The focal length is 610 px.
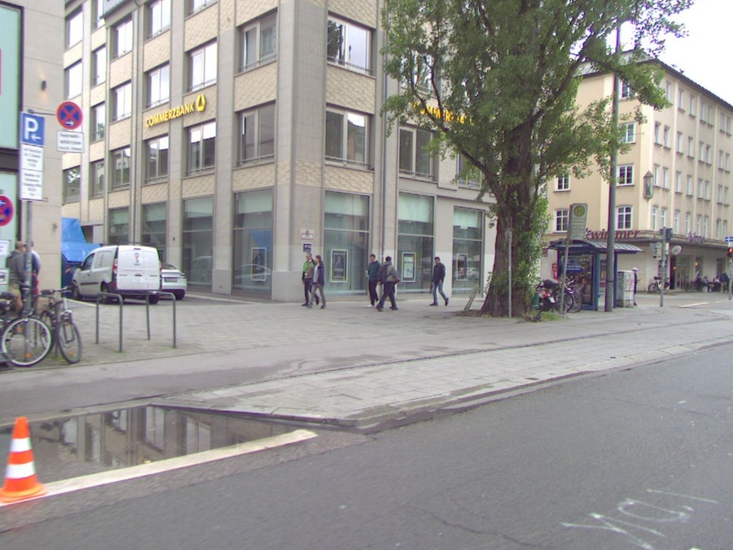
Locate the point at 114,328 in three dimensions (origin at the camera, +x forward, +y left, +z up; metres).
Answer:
(11.95, 5.14, -1.06)

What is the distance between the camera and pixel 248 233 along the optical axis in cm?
2450

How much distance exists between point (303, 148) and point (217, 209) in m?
5.22

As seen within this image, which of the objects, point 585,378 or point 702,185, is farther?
point 702,185

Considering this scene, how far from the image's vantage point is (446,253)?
28943mm

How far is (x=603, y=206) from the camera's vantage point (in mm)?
48364

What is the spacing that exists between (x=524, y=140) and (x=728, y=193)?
48.3 metres

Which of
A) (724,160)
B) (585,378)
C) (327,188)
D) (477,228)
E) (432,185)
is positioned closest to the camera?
(585,378)

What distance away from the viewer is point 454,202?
29283 millimetres

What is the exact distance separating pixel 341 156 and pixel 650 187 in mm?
30451

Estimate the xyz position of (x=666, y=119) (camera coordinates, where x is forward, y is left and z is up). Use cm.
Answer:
(4769, -2145, 1085)

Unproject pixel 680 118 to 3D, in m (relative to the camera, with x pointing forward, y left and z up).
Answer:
(49.65, -23.36, 11.38)

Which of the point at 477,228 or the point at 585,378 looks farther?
the point at 477,228

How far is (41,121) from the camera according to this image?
8.34 m

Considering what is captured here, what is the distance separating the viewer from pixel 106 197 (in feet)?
106

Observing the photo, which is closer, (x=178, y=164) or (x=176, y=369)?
(x=176, y=369)

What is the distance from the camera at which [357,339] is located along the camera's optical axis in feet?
39.0

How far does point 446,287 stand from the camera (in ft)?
95.1

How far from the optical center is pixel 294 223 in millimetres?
21802

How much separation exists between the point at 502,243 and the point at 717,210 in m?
45.4

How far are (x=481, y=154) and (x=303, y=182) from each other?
23.1ft

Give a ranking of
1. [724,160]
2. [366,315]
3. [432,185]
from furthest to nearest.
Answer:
[724,160] > [432,185] > [366,315]

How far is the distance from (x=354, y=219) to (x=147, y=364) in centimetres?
1687
